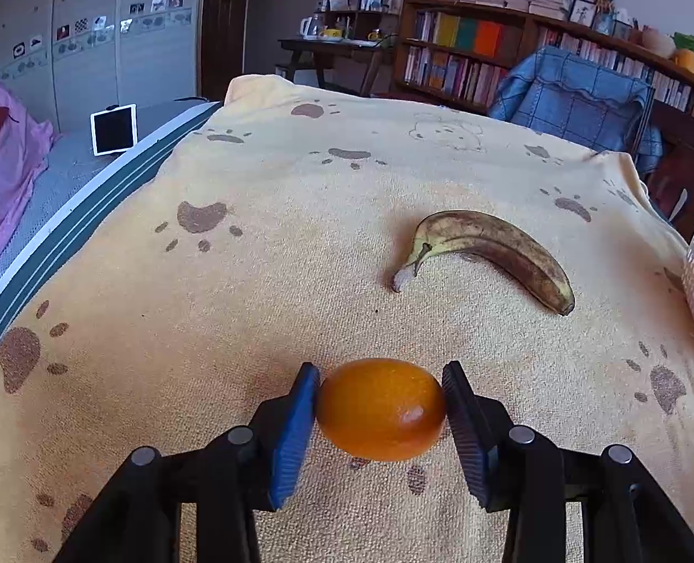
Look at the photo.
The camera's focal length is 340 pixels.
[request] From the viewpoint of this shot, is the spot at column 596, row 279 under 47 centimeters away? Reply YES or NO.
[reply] YES
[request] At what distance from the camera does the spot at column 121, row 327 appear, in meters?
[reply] About 0.162 meters
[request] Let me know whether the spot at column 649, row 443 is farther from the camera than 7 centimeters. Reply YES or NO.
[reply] YES
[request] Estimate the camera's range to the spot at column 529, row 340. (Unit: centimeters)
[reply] About 18.0 centimeters
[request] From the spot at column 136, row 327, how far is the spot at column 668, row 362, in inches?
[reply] About 14.2 inches
